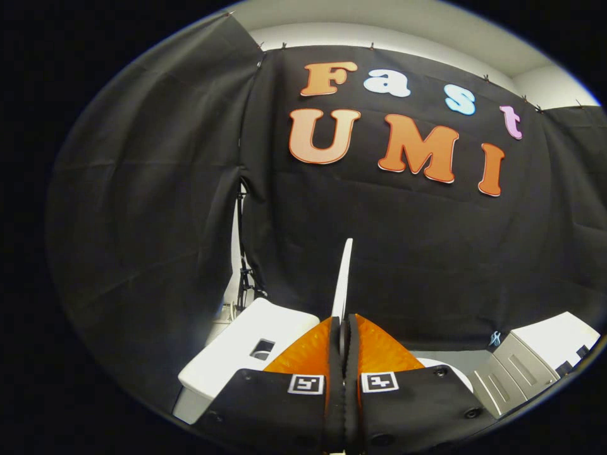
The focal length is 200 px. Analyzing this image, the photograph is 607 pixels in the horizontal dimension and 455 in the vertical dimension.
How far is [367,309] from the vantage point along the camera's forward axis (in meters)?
1.011

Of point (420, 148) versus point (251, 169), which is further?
point (251, 169)

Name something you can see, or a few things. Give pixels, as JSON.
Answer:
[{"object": "white toilet lid", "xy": [343, 278]}, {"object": "white toilet tank", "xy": [243, 351]}]

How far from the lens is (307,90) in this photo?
33.04 inches

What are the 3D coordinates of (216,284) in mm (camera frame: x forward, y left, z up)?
(1088, 532, -376)

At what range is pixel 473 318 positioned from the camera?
82.2 centimetres

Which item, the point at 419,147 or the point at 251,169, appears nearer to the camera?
the point at 419,147

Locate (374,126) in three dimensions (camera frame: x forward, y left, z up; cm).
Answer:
(79.3, -30.4, 54.3)

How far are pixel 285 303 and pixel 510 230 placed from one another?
144.8 cm

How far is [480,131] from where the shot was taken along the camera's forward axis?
24.41 inches

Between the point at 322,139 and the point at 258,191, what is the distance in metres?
0.445

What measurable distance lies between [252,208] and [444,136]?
107.7 centimetres

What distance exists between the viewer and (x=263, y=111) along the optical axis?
2.993 ft

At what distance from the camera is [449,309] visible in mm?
864

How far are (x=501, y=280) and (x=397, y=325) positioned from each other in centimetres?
73.0

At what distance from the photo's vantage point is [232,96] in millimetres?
783

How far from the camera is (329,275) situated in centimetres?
103.4
